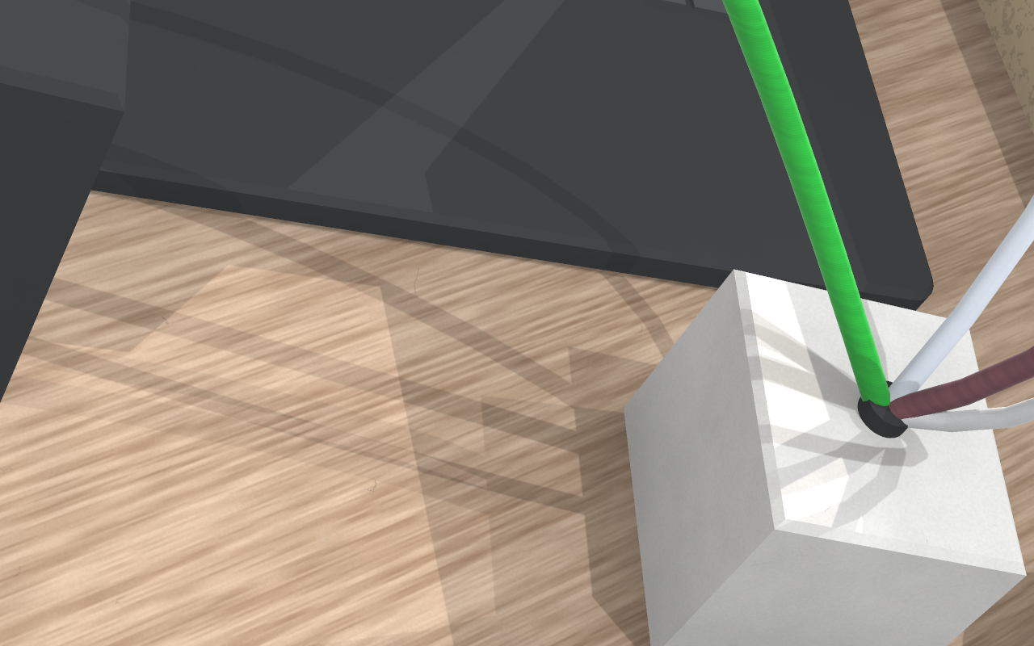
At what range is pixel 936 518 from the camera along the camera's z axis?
0.522 meters

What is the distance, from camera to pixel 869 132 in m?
0.686

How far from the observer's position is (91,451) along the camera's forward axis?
20.40 inches

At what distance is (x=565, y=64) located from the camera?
2.123 feet

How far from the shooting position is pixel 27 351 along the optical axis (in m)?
0.527

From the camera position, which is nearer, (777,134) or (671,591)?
(777,134)

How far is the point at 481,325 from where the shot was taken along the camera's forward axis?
1.938 feet

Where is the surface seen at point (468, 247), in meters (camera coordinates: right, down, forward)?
(-0.013, -0.020, 0.602)

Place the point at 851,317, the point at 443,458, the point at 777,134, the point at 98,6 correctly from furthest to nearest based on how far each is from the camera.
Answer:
the point at 443,458
the point at 851,317
the point at 777,134
the point at 98,6

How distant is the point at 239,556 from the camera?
0.518 m

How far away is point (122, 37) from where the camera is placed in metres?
0.397

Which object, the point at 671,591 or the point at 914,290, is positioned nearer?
the point at 671,591

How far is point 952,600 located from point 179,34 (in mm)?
246

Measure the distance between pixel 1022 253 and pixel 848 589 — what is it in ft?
0.290

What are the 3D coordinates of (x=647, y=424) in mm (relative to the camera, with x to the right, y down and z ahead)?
(34, 26, 576)

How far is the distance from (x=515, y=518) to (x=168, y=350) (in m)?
0.095

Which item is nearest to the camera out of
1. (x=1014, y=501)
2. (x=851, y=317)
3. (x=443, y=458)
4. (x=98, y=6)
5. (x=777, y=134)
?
(x=98, y=6)

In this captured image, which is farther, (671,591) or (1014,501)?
(1014,501)

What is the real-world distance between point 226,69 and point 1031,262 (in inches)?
10.49

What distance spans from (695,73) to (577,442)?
0.142m

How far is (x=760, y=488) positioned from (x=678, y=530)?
1.61 inches

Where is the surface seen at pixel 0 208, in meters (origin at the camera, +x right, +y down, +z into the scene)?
(-0.094, -0.021, 0.407)

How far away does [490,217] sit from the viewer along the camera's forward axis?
598 mm
